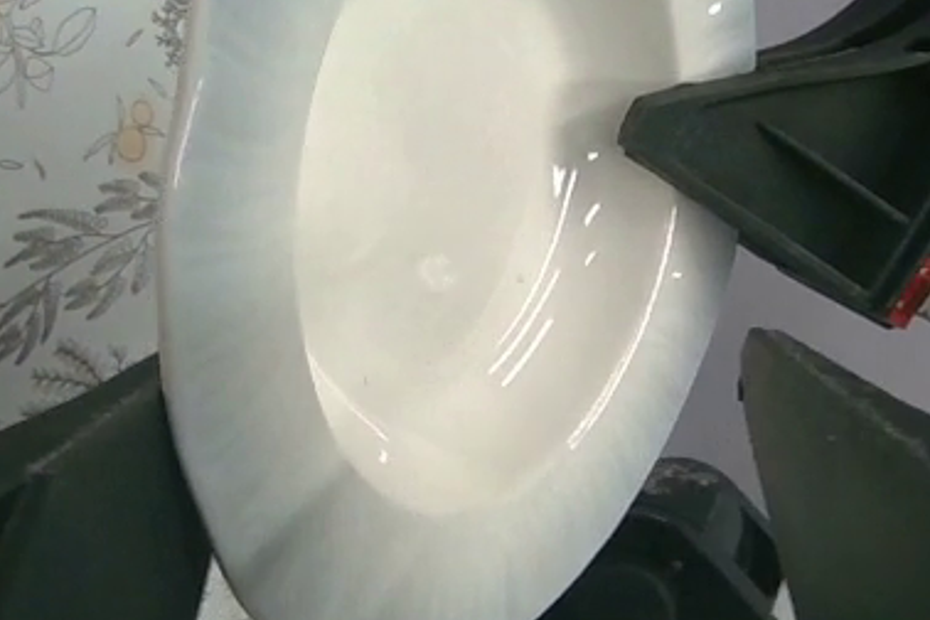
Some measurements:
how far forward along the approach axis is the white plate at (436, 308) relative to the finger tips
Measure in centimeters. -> About 3.6 centimeters.
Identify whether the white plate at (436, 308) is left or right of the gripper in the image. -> Easy: left.
